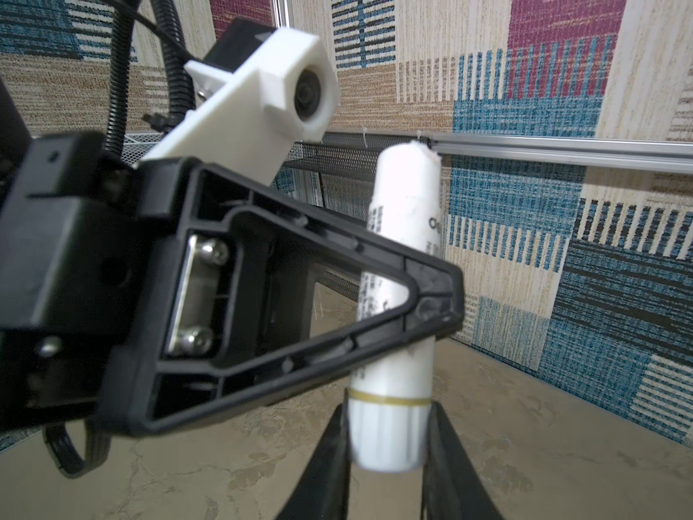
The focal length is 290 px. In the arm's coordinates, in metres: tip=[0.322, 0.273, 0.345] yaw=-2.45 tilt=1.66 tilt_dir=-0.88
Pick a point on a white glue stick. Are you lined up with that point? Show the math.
White glue stick: at (391, 385)
Spot straight below the gripper: (385, 423)
Error right in the picture ≈ 0.002 m
Error up in the picture ≈ -0.009 m (measured parallel to the ground, though from here the point appears above the landing spot)
Picture right, in the arm's axes = (cos(yaw), sin(yaw)) = (cos(-2.45), sin(-2.45)) = (-0.770, -0.638)
Picture up, in the arm's axes = (-sin(yaw), cos(yaw)) = (0.638, -0.770)
Move = error right * picture right + error up * picture up = 0.002 * (-0.770, -0.638) + (-0.009) * (0.638, -0.770) = (-0.007, 0.006) m
Goal = tip + move = (0.322, 0.273) + (-0.007, 0.006) = (0.315, 0.279) m
Distance to move = sqrt((-0.007)^2 + 0.006^2) = 0.009 m
Lined up (within 0.02 m)? 0.009 < 0.02, so yes
